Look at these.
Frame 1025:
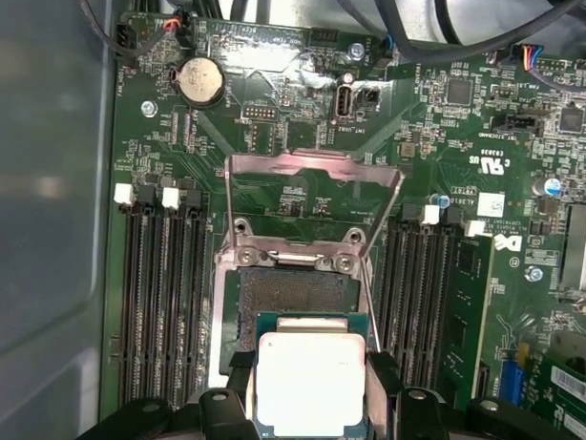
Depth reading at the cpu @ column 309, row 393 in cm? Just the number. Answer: 14.4
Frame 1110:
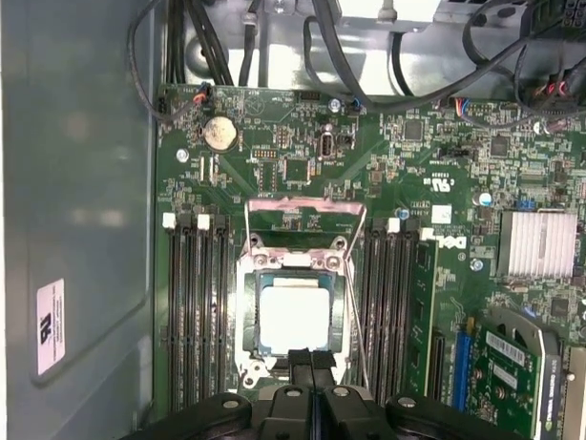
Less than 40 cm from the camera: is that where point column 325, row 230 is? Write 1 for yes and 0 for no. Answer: 1
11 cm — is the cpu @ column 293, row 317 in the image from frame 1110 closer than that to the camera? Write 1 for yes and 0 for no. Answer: 0
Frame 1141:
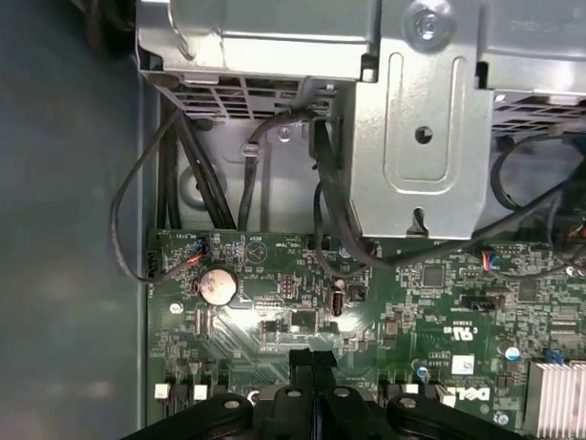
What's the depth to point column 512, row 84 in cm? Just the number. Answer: 13.5
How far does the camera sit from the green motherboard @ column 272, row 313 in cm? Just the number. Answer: 21.8
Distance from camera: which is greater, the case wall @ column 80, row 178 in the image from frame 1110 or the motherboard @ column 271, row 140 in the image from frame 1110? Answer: motherboard
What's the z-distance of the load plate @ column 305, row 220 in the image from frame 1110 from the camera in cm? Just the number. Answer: 24.7
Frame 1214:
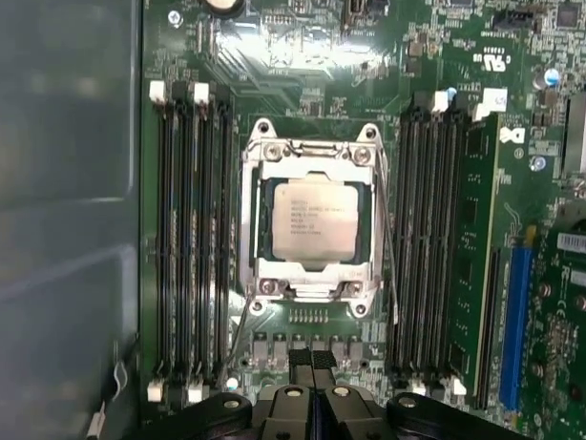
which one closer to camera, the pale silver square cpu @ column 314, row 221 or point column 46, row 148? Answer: point column 46, row 148
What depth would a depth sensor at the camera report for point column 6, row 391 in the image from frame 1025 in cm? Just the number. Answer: 12.2
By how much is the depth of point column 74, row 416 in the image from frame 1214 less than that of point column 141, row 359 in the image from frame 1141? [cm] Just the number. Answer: 6.5
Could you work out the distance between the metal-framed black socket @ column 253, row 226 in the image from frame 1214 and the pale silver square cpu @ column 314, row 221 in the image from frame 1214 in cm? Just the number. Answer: 3.2
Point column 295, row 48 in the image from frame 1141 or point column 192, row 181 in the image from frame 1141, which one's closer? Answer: point column 295, row 48 in the image from frame 1141
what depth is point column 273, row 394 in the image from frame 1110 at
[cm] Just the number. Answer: 11.3
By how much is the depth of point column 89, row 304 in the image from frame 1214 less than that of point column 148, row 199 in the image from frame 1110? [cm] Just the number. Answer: 7.8
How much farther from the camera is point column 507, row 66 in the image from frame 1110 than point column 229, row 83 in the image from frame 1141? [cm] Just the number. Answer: 10.4
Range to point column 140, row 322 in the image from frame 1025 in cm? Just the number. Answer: 18.3
